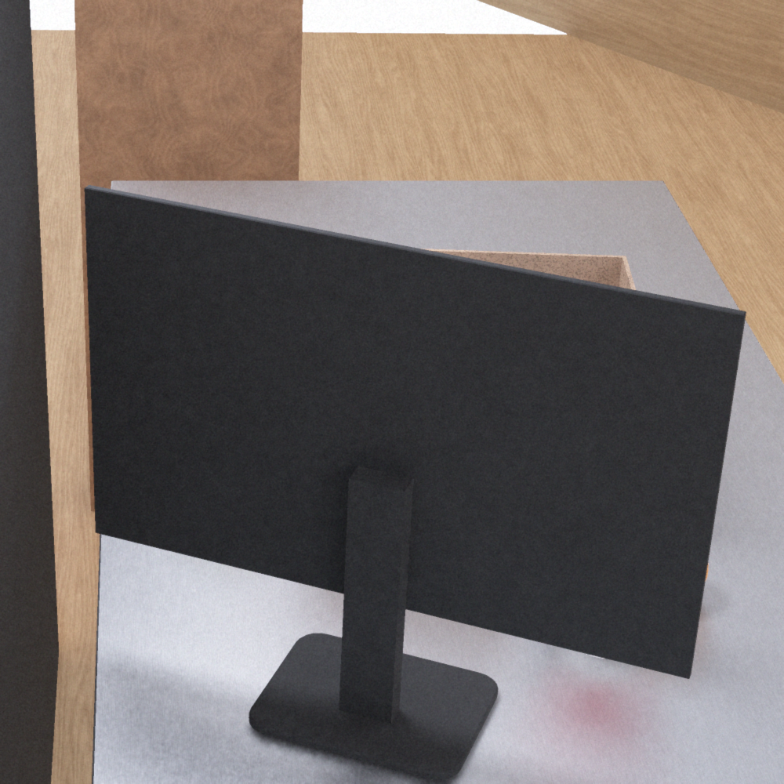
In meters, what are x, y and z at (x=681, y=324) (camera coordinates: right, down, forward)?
(0.245, -0.057, 1.639)

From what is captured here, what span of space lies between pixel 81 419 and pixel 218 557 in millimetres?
2387

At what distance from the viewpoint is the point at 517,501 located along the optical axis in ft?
5.825

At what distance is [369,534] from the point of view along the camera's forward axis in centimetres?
181.6

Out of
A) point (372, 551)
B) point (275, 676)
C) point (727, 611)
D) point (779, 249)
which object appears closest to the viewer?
point (372, 551)

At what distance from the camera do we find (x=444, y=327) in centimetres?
171.9

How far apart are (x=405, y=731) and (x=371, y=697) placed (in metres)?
0.048

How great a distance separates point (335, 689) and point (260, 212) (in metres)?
1.203

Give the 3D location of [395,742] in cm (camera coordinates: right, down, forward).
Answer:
(0.3, 34.1, 188.7)

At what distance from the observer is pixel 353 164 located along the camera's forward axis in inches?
220.41

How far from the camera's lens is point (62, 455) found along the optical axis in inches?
162.08

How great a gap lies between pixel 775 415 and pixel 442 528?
833 mm

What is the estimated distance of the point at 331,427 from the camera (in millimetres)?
1809

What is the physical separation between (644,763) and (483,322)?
493 mm

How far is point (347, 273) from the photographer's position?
172.8 centimetres

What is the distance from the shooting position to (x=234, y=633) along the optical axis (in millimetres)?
2046

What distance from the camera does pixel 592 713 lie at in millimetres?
1958

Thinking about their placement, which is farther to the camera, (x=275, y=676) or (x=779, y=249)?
(x=779, y=249)

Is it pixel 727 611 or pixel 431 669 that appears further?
pixel 727 611

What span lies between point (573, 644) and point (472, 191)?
55.10 inches

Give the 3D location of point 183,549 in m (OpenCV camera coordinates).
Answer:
(-0.208, 0.158, 1.936)

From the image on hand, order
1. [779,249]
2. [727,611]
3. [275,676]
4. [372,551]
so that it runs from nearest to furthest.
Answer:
[372,551] → [275,676] → [727,611] → [779,249]
